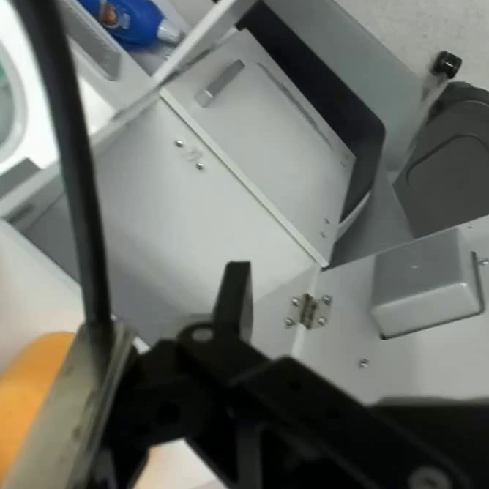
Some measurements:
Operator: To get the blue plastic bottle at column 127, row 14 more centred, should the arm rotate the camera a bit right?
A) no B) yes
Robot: A
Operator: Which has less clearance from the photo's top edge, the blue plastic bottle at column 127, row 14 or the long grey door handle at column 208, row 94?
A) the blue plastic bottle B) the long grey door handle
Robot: A
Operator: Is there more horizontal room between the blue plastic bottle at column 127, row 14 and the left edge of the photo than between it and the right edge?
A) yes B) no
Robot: B
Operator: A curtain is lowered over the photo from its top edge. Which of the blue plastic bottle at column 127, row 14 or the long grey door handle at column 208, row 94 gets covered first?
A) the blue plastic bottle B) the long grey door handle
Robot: A
